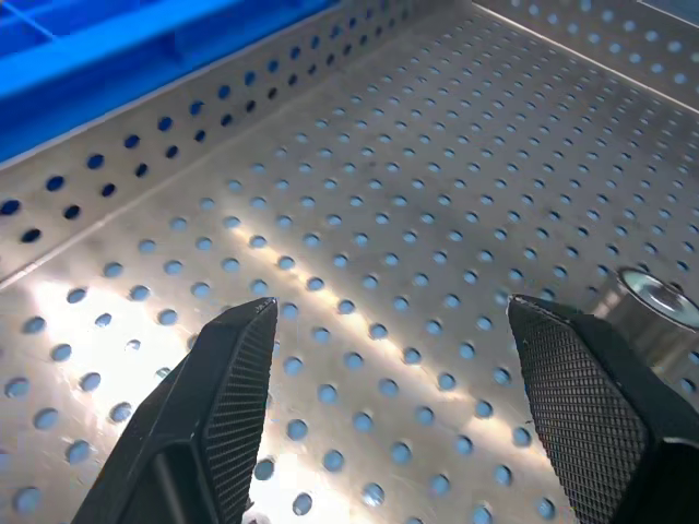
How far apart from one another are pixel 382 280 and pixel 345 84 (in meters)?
0.142

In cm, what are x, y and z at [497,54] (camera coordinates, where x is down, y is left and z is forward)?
(-15.4, -11.6, 31.8)

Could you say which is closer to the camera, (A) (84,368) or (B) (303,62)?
(A) (84,368)

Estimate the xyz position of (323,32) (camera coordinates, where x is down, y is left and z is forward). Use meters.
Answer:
(-0.126, 0.010, 0.236)

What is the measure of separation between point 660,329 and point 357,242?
4.80 inches

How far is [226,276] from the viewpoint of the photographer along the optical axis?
182 mm

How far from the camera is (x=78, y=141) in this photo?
15.1 cm

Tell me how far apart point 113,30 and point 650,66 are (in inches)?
13.84

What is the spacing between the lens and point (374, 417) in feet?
0.511

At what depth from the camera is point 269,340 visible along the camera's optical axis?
0.319 feet

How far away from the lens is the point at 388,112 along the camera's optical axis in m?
0.258

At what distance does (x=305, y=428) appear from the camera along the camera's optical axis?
151mm

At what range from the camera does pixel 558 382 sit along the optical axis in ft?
0.262

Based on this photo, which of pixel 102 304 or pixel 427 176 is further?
pixel 427 176

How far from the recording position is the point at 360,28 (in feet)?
0.869

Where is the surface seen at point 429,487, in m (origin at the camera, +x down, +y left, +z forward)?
(0.077, -0.030, 0.145)

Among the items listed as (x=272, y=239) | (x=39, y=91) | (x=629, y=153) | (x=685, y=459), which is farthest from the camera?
(x=629, y=153)

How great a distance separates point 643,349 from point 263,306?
0.146 metres

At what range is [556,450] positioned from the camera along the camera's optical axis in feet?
0.260

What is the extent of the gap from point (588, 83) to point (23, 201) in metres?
0.353

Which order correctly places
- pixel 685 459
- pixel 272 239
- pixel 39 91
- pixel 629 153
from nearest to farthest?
pixel 685 459 → pixel 39 91 → pixel 272 239 → pixel 629 153

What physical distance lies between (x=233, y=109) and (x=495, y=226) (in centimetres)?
14.4

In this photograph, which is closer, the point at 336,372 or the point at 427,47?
the point at 336,372
